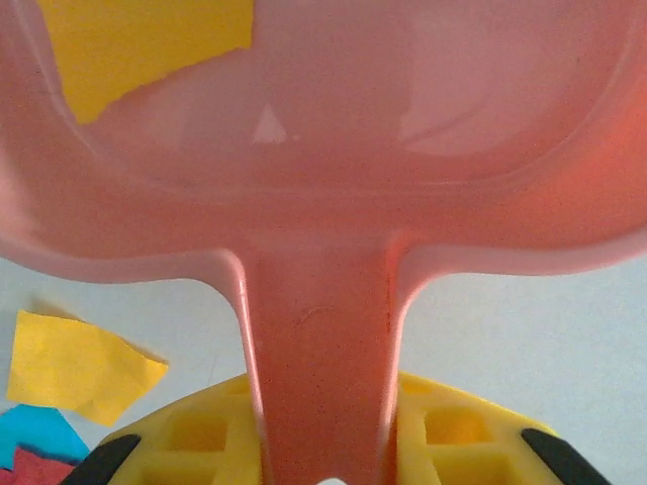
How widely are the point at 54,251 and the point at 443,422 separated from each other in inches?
2.83

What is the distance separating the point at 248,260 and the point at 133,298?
8.4 cm

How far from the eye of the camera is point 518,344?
142mm

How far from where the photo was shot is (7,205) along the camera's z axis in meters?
0.07

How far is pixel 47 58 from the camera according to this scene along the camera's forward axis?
8.2 cm

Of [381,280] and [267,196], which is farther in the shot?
[267,196]

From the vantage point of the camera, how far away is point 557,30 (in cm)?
8.0

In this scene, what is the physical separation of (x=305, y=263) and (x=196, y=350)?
0.10 meters

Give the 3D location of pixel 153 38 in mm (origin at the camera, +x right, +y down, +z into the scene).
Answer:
(-36, -42, 82)

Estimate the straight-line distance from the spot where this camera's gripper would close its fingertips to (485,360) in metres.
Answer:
0.08

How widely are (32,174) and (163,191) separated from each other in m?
0.02

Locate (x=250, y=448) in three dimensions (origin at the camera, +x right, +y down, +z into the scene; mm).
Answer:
(-12, 34, 64)

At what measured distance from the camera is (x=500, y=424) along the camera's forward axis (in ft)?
0.23

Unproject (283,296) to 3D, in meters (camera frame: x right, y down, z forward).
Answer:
(-0.006, 0.009, 0.064)

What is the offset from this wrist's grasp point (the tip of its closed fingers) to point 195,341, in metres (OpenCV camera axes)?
(-0.047, 0.000, 0.045)

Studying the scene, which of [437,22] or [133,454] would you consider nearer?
[133,454]

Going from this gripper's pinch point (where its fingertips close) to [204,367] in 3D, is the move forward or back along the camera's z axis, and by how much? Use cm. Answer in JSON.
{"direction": "forward", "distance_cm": 5.2}

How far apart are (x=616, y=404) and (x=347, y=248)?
16.4 cm

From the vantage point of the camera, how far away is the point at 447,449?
0.204ft

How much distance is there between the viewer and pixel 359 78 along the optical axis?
0.09 m

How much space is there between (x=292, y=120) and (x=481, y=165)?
0.04 metres

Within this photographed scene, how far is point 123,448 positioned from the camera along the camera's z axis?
0.206ft

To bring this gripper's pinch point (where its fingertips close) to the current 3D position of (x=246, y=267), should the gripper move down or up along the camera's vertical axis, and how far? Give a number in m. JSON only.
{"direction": "up", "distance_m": 0.031}

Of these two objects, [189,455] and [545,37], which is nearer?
[189,455]

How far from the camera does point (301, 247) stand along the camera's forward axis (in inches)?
2.51
